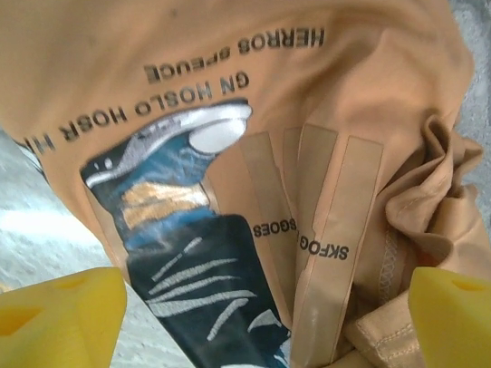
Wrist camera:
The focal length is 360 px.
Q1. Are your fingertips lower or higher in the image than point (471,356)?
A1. higher

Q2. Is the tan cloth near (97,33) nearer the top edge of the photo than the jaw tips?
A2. yes

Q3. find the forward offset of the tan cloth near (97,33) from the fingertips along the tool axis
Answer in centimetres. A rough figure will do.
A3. 8 cm

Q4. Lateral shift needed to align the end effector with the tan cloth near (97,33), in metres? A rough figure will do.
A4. 0.07 m left

